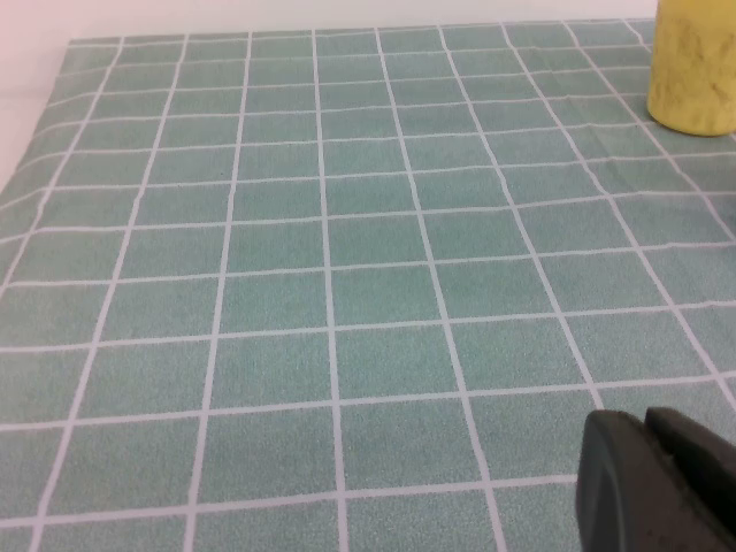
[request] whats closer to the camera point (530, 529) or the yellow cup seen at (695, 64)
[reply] Point (530, 529).
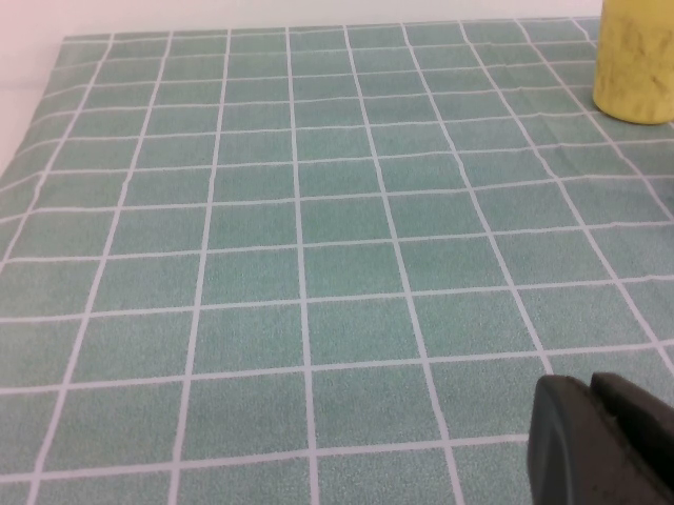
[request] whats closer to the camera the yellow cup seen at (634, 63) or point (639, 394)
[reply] Point (639, 394).
